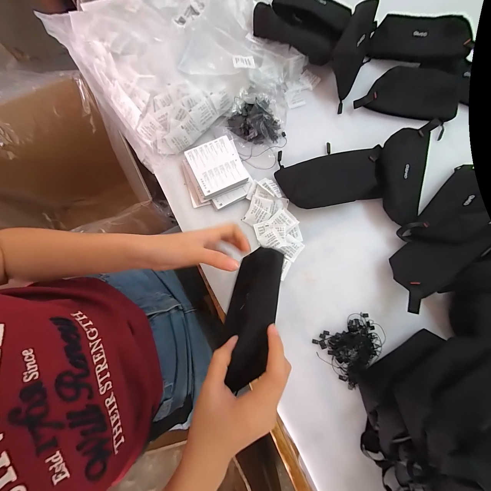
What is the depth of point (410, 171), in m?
0.413
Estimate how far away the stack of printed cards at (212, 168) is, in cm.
43.1
